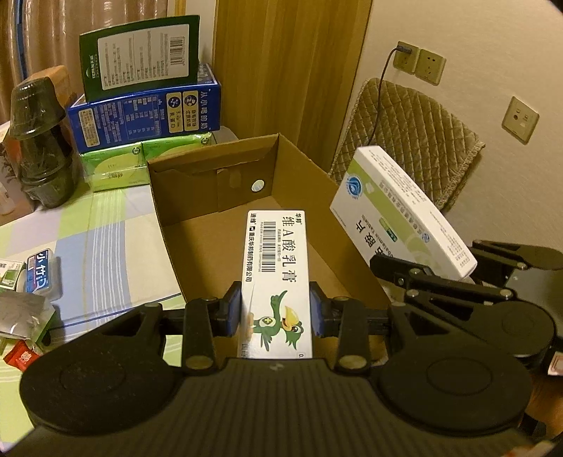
The distance between the lens and the point at (253, 214) is 170 millimeters.
The distance between the lens and the point at (447, 122) is 504 millimeters.
The distance from the camera to the point at (465, 405) is 35 millimeters.
From the lens, the point at (399, 92) is about 598 millimeters away.
Between the point at (447, 122) and the point at (253, 214), the distance is 594 millimeters.
